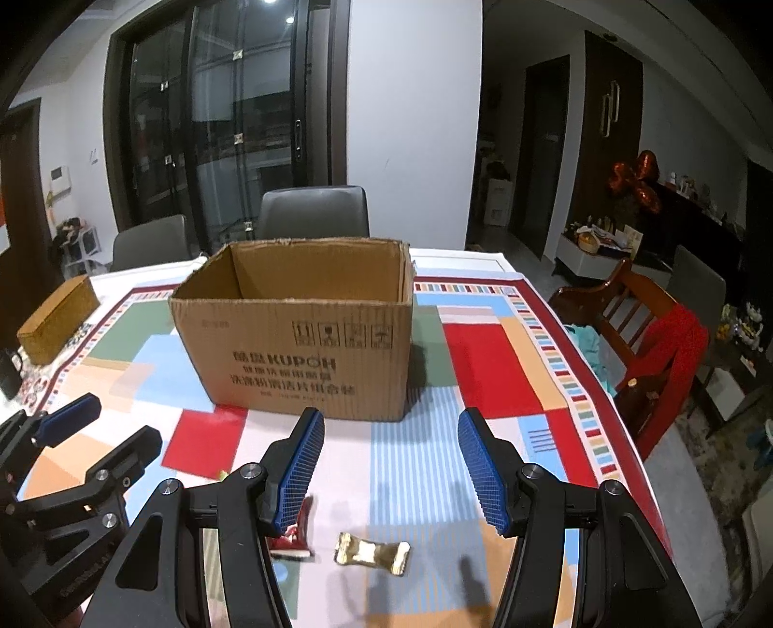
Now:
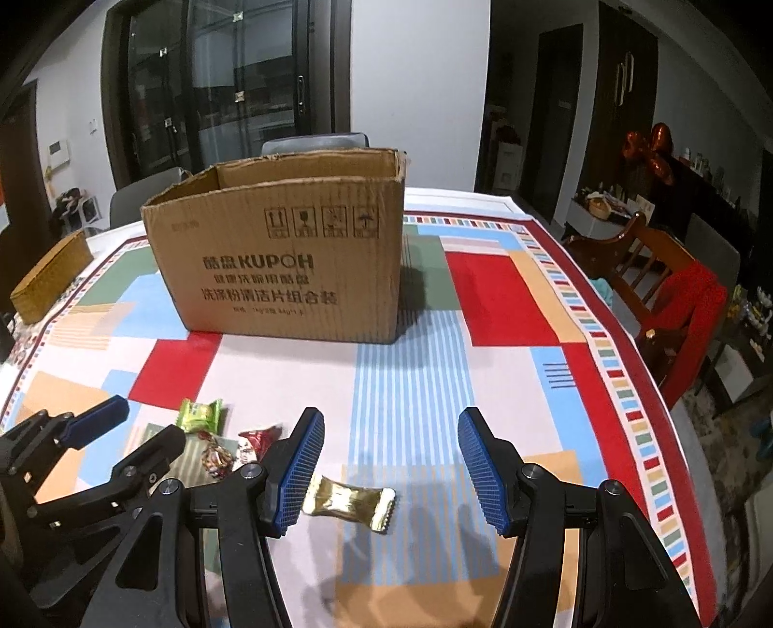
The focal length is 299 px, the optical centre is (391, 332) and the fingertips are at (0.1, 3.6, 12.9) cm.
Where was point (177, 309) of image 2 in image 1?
[202, 385]
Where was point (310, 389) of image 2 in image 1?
[333, 462]
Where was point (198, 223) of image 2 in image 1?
[228, 324]
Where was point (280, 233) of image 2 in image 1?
[306, 341]
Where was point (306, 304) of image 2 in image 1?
[327, 393]
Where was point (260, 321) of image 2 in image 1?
[285, 403]
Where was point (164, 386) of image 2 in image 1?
[196, 456]
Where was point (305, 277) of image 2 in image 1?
[327, 374]
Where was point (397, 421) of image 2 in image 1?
[407, 488]
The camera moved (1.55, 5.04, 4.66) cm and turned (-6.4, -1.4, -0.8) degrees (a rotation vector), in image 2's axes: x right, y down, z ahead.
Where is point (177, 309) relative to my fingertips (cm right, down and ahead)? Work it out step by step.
Same point in image 1: (202, 385)
Lens distortion: too large to triangulate
Depth by eye ≈ 25.3 cm
Right of the camera ≈ -22.4 cm
Down from the camera ≈ -2.4 cm
Offset = (right, down, depth) - fingertips = (-22.4, -2.4, 25.3) - (0.1, 3.6, 12.9) = (-22.5, -6.0, 12.4) cm
Between the fingers? no
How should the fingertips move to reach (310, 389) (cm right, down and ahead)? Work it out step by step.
Same point in image 1: (333, 462)
Lens distortion: too large to triangulate
Depth by eye ≈ 23.7 cm
Right of the camera ≈ -6.7 cm
Down from the camera ≈ 4.7 cm
Offset = (right, down, depth) - fingertips = (-6.7, 4.7, 23.7) - (0.1, 3.6, 12.9) = (-6.8, 1.1, 10.8) cm
Between the fingers? no
